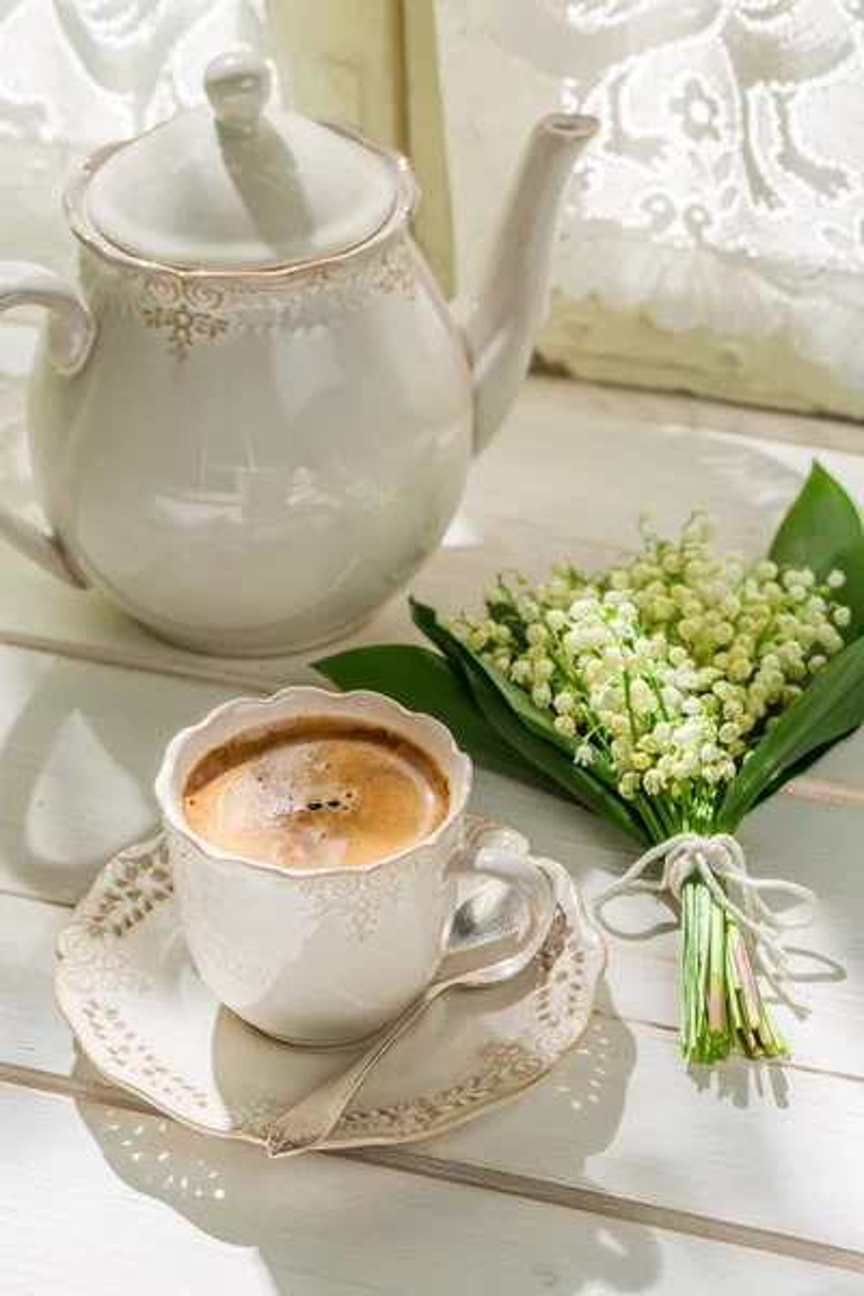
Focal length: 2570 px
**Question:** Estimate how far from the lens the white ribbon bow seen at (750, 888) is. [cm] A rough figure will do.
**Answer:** Roughly 76 cm.

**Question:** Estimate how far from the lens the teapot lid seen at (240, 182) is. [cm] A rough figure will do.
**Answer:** Roughly 79 cm.

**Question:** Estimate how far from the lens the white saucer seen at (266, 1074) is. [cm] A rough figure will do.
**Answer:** Roughly 70 cm.

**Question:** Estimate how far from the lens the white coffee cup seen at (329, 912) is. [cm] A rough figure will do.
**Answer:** Roughly 67 cm.

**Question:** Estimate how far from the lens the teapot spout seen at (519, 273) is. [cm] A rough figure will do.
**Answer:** Roughly 86 cm.

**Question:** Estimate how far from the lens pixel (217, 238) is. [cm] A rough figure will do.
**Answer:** Roughly 78 cm.

